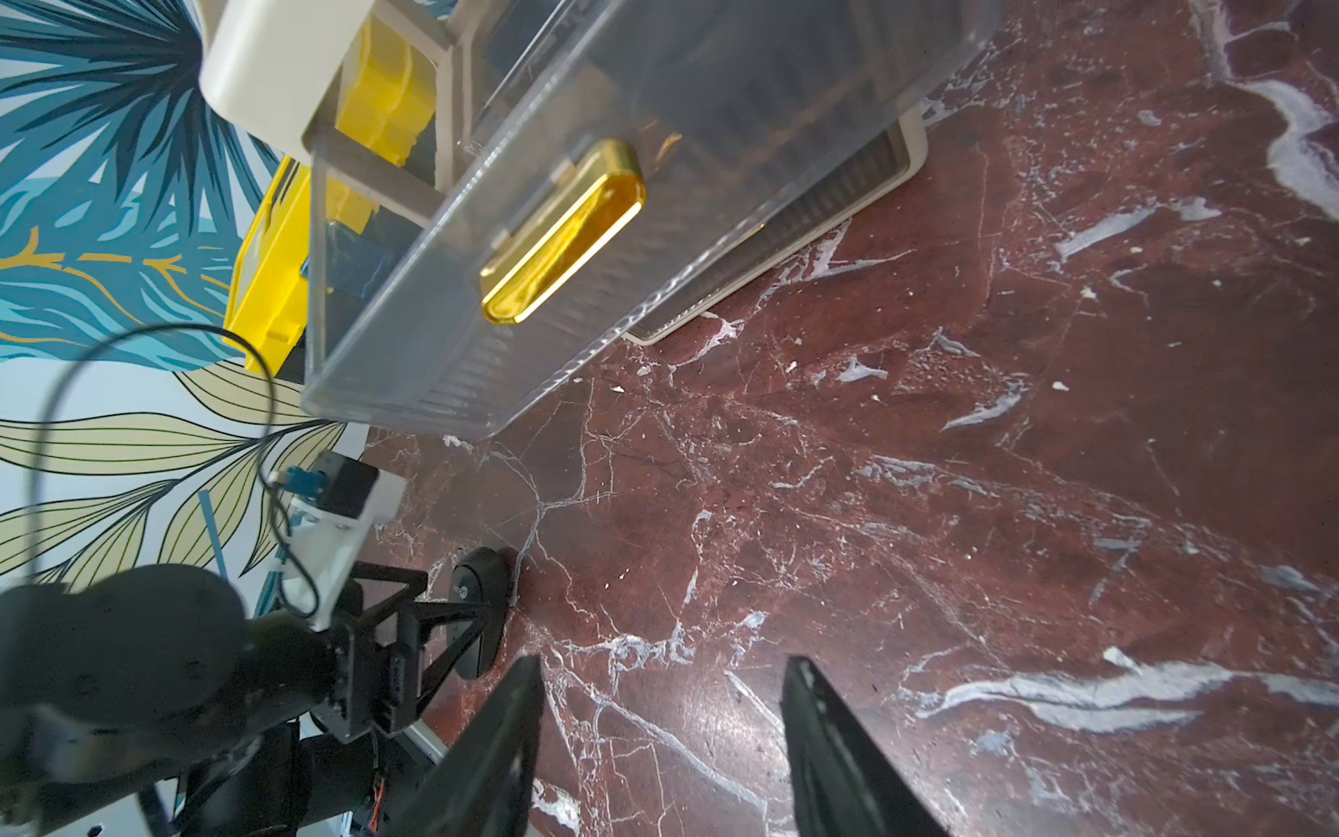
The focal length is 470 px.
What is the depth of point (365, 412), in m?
0.146
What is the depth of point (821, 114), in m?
0.105
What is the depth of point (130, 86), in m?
0.535
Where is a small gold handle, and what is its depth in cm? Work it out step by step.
Location: (597, 199)
Endpoints: (486, 318), (635, 157)
Span in pixels = √((635 − 486)² + (318 − 157)²) = 219 px
Actual span ≈ 4.8 cm
Distance from the camera = focal length × actual span / span in pixels = 470 × 4.8 / 219 = 10.3 cm
